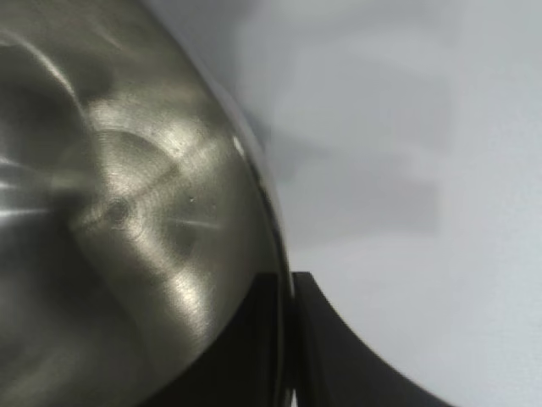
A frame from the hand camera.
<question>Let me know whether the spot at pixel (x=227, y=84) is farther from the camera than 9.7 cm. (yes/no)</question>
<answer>yes</answer>
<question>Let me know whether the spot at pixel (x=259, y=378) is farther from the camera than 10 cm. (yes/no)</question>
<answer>no</answer>
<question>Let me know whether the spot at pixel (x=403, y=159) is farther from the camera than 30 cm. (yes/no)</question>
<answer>no</answer>
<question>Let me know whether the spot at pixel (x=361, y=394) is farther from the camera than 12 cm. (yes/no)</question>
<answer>no</answer>
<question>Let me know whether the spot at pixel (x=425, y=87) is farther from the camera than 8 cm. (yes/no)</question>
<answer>yes</answer>
